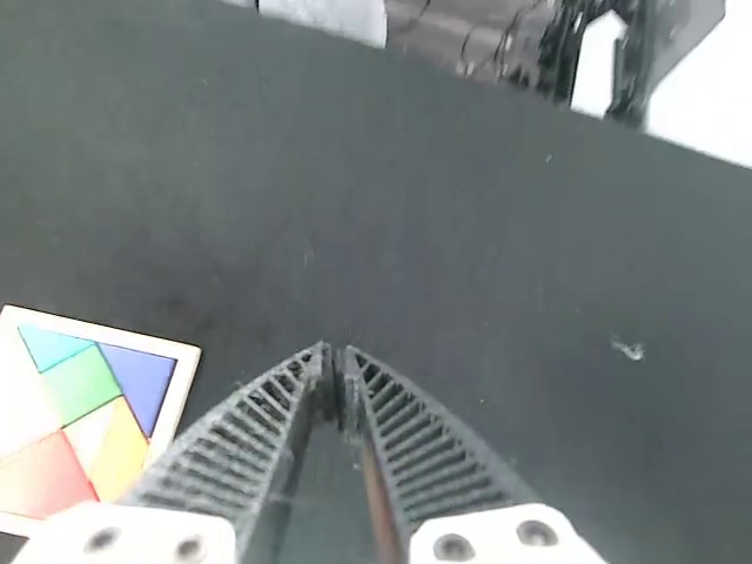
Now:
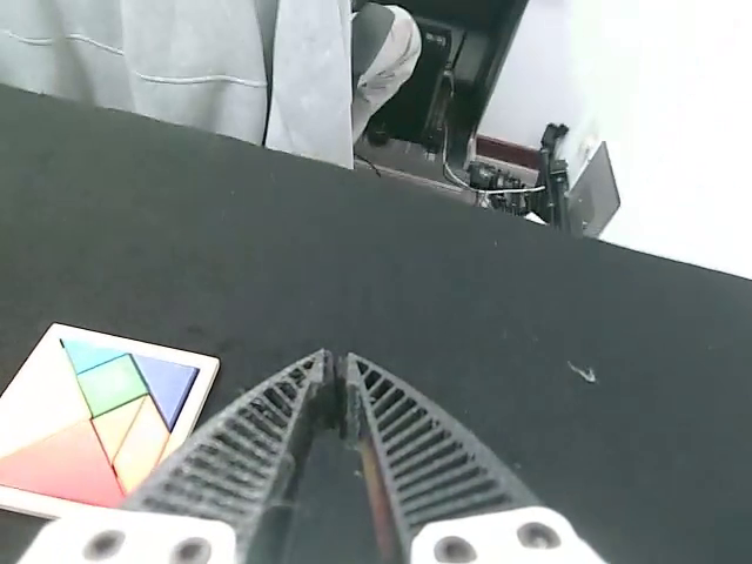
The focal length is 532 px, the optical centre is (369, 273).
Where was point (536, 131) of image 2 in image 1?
out of view
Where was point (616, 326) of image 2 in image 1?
[679, 285]
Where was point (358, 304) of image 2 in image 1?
[363, 266]
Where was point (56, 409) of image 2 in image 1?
[23, 416]
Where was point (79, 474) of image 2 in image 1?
[57, 492]
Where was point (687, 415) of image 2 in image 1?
[742, 401]
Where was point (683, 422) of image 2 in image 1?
[735, 410]
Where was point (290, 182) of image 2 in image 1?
[279, 82]
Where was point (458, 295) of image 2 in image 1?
[487, 248]
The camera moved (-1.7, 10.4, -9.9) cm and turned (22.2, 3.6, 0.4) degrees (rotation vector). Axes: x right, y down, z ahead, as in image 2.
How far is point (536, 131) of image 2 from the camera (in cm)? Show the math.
Same point in image 1: out of view, so can't triangulate
Estimated depth ~ 187.7 cm
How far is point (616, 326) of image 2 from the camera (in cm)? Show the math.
Same point in image 1: (679, 285)
Lens distortion: small
With the camera's turn undone = (679, 285) rotated by (-22.2, -3.6, -0.4) degrees = (661, 498)
Disparity in y = 498 - 326 = 172 px
Pixels from centre = 498 - 273 = 225 px
Depth = (focal length * move down - pixels from centre * move ahead) / disparity = (532 * 10.4 - 225 * (-9.9)) / 172 = (5532.8 - (-2227.5)) / 172 = 7760.3 / 172 = 45.1 cm
